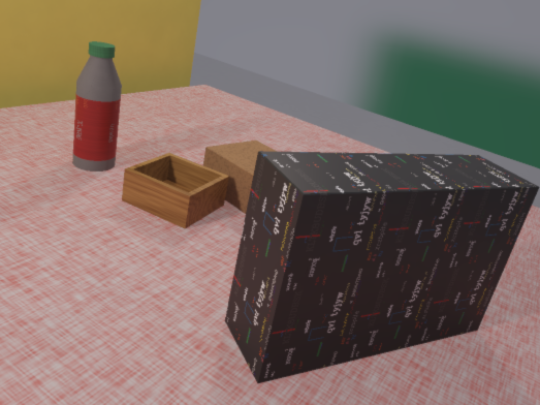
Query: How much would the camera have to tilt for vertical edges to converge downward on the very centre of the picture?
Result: 64°
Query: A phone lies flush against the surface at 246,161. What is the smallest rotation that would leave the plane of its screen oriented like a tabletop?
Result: 0°
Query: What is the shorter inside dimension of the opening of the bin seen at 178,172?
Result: 2.7 inches
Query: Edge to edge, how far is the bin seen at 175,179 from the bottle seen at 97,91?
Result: 2.7 inches
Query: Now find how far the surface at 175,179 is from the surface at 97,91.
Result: 5.6 inches
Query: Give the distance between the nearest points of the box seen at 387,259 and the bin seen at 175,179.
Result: 6.0 inches
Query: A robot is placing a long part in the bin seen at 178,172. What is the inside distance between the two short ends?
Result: 3.1 inches
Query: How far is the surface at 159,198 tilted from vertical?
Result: 0°
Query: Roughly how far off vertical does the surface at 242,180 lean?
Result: 0°
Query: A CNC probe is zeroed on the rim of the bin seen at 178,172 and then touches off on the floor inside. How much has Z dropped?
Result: 1.4 inches
